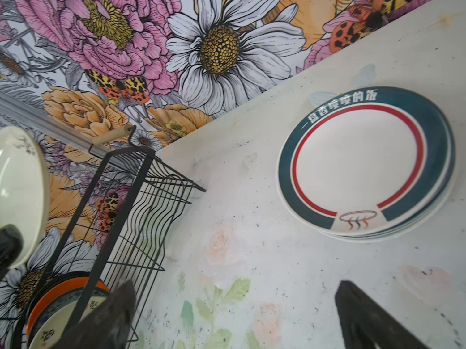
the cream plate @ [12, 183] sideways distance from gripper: left 27 cm
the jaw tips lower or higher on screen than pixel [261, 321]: higher
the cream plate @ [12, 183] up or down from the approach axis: down
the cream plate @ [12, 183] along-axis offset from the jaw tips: 17 cm
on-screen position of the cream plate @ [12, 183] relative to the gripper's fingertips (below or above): above
